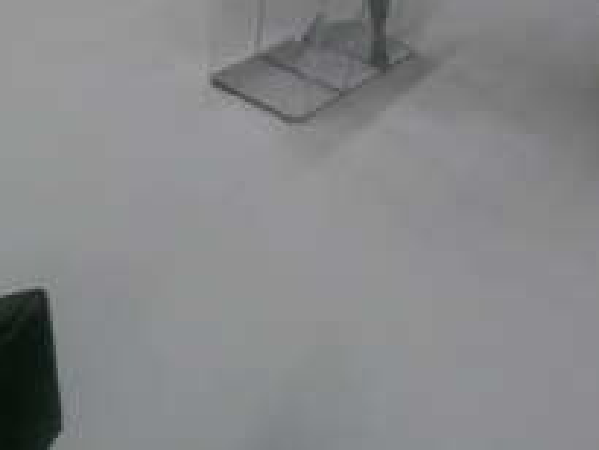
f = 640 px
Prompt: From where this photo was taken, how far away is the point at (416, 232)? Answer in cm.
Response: Estimated at 25.8 centimetres.

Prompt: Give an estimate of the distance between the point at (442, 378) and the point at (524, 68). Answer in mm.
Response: approx 259 millimetres

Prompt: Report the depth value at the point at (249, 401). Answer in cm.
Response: The camera is 18.4 centimetres from the point at (249, 401).

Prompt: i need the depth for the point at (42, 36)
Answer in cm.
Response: The point at (42, 36) sits about 34.2 centimetres away.

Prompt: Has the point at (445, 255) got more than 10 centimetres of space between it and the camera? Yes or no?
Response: yes

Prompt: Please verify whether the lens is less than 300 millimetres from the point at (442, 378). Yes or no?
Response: yes

